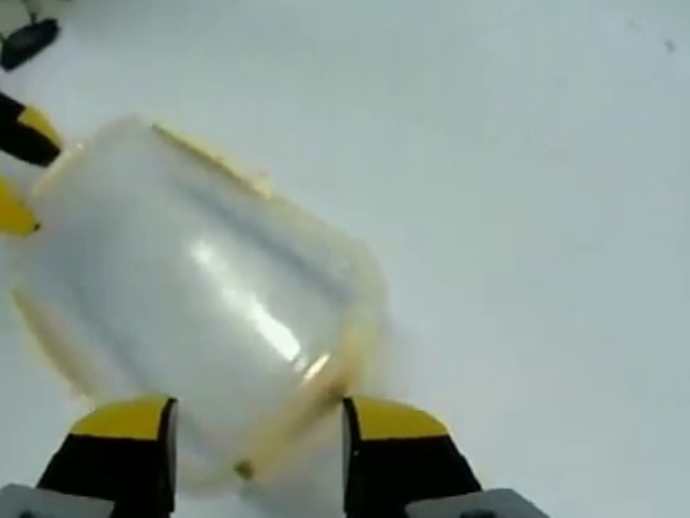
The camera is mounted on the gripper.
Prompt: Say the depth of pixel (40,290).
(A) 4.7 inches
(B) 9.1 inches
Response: (B)

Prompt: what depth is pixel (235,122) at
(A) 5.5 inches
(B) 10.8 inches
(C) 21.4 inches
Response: (B)

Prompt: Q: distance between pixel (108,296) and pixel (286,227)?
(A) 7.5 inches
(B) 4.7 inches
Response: (B)

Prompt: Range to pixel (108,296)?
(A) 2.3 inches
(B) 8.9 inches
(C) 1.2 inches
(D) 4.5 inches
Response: (B)

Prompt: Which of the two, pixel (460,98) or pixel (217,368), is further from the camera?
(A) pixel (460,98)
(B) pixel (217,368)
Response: (A)

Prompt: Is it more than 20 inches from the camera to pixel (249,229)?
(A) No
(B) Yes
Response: (A)

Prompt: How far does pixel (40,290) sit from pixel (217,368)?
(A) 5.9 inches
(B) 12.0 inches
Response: (A)

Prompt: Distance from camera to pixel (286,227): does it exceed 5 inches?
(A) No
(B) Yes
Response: (B)

